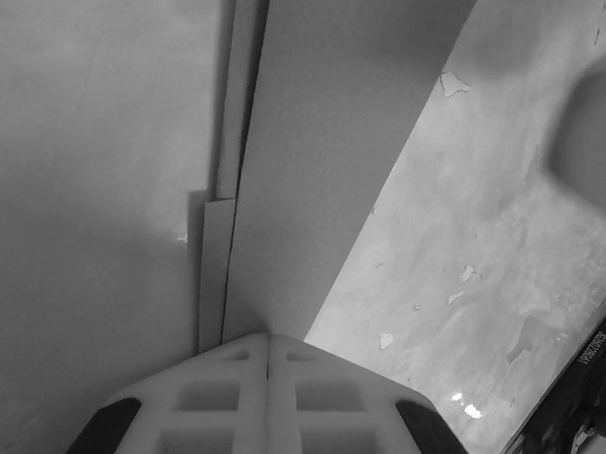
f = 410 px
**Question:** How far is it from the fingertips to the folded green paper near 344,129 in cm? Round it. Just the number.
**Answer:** 5

